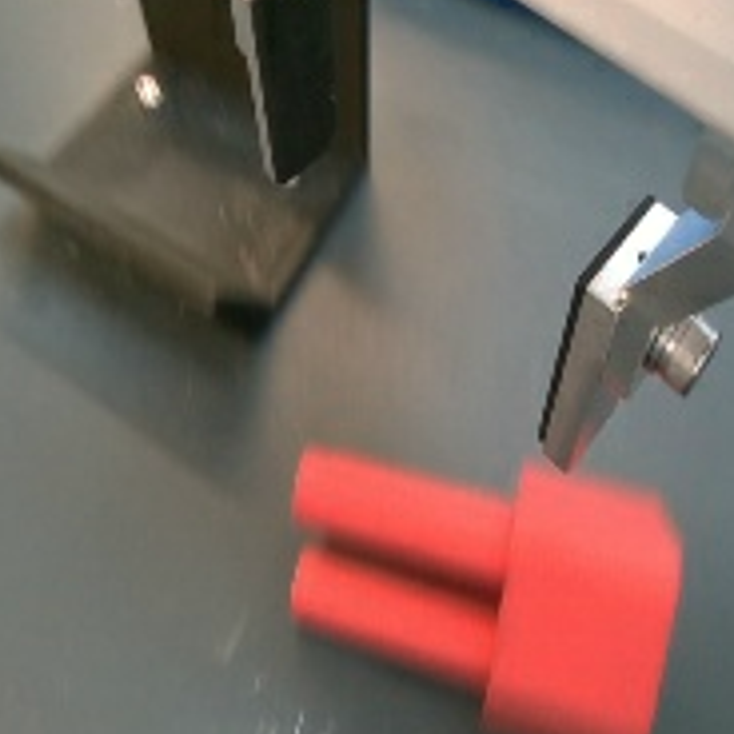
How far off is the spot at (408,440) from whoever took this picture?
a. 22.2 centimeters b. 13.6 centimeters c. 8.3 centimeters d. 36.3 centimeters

a.

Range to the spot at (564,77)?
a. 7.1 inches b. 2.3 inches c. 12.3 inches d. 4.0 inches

c.

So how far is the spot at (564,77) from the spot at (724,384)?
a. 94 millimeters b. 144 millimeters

b.

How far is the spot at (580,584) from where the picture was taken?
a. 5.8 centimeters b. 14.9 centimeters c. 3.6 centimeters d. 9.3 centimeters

b.

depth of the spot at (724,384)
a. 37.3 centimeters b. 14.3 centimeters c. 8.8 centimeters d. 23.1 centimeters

d.

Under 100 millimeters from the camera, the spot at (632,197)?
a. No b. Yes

a.

